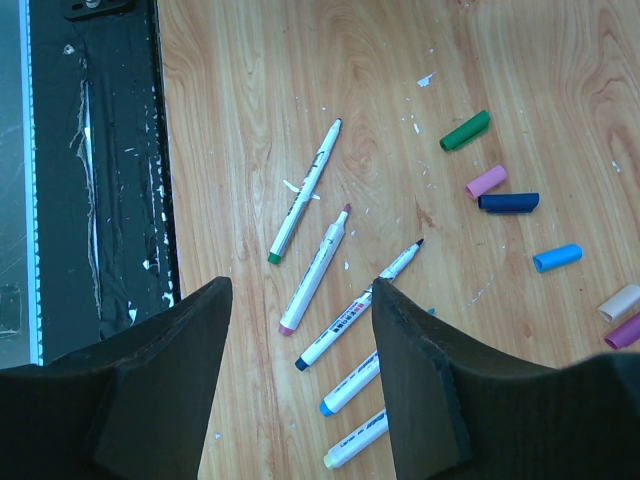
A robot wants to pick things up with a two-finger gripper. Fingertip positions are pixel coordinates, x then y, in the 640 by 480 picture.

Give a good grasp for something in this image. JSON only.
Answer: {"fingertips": [[289, 183], [325, 198]]}

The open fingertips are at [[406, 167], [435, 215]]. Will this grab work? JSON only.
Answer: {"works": false, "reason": "misses"}

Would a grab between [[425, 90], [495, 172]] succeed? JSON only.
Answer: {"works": false, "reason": "blocked"}

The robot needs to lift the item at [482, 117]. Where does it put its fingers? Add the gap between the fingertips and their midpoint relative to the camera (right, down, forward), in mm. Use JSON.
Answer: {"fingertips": [[447, 117], [484, 150]], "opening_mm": 40, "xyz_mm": [118, -82, 308]}

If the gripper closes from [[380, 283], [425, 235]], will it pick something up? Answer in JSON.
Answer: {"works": false, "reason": "slips"}

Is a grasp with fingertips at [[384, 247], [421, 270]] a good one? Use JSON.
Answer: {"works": true}

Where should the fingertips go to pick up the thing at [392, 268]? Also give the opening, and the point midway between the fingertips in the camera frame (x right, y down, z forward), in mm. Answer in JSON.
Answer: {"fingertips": [[390, 244], [419, 273]], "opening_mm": 31, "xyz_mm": [67, 16, 298]}

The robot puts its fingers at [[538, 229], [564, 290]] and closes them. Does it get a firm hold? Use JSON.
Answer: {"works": true}

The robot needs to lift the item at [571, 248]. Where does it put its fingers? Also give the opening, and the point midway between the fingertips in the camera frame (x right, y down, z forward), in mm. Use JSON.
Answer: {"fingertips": [[544, 236], [565, 281]], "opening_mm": 36, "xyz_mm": [176, 16, 286]}

